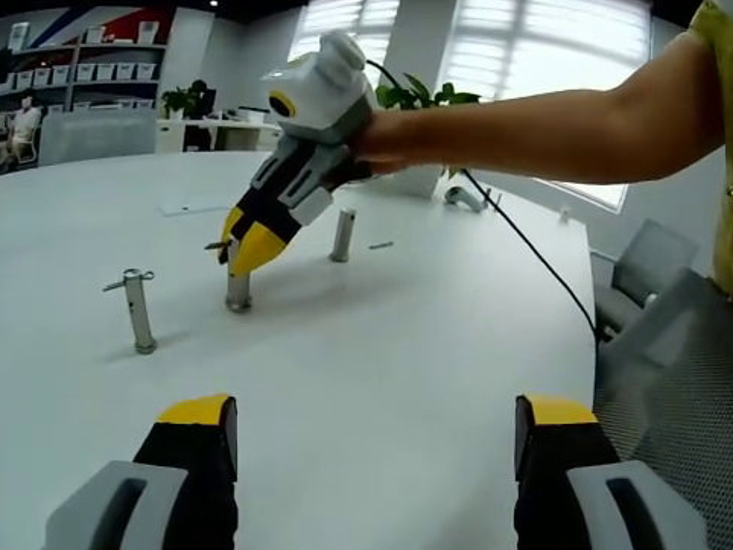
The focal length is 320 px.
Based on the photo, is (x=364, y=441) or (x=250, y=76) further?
(x=250, y=76)

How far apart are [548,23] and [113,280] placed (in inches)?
114.57

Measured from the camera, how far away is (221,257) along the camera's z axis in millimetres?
249

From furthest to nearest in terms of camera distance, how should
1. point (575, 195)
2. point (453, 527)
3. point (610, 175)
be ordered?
point (575, 195), point (610, 175), point (453, 527)

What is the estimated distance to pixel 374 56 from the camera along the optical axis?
273.6 centimetres

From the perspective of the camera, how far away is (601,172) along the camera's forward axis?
20.8 centimetres

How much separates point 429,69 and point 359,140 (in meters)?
2.77

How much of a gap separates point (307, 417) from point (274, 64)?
476.2 cm

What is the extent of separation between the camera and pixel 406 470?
16.3 centimetres

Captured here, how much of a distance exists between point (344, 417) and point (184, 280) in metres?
0.21

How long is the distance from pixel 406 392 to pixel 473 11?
305.8cm

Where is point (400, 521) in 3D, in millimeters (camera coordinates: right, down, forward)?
(17, 130, 131)

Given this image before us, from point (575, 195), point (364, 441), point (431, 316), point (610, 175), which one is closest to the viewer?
point (364, 441)

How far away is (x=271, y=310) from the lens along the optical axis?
278mm

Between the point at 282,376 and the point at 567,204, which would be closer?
the point at 282,376

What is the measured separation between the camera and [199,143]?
3.36 metres

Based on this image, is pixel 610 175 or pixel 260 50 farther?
pixel 260 50

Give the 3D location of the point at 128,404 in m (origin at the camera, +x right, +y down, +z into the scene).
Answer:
(-0.148, 0.083, 0.147)

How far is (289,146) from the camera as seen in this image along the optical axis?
0.26 meters

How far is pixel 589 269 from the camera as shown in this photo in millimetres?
659

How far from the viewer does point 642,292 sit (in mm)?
1260

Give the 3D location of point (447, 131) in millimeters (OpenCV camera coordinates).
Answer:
(66, -116, 236)

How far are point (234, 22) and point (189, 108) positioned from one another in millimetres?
2828
